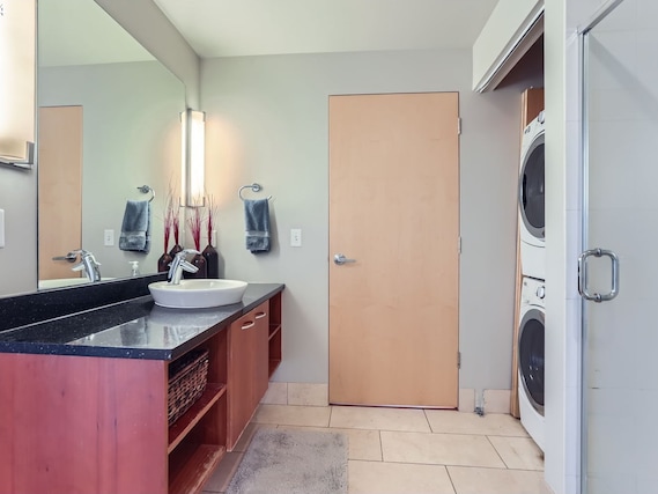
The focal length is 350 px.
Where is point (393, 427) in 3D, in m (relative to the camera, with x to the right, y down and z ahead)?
(0.38, 1.05, 2.05)

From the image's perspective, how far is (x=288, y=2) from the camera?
1.80m

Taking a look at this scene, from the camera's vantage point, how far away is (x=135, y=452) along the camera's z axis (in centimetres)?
89

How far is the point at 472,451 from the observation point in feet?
6.00

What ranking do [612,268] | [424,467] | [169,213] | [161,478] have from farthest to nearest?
[169,213] → [424,467] → [612,268] → [161,478]

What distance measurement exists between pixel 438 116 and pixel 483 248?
887 mm

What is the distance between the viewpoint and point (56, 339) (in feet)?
3.13

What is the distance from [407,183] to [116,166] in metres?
1.62

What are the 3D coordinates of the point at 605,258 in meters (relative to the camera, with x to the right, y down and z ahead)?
(1.09, 0.05, 1.40)

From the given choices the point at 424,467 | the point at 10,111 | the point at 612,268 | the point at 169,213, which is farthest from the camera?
the point at 169,213

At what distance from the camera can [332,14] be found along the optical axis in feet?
6.22

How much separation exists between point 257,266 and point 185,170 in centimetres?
77

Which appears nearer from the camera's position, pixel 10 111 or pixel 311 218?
pixel 10 111

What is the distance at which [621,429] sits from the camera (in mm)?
1436

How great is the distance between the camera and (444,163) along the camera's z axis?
2.24 meters

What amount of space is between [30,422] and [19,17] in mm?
1218

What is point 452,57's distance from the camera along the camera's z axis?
7.31 ft

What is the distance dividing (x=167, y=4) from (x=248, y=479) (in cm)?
240

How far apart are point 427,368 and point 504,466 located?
25.9 inches

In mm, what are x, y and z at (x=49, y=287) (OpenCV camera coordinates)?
(-991, 143, 1219)

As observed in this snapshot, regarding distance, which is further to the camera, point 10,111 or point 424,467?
point 424,467

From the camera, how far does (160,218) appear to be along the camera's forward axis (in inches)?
77.2

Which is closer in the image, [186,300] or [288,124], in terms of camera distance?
[186,300]
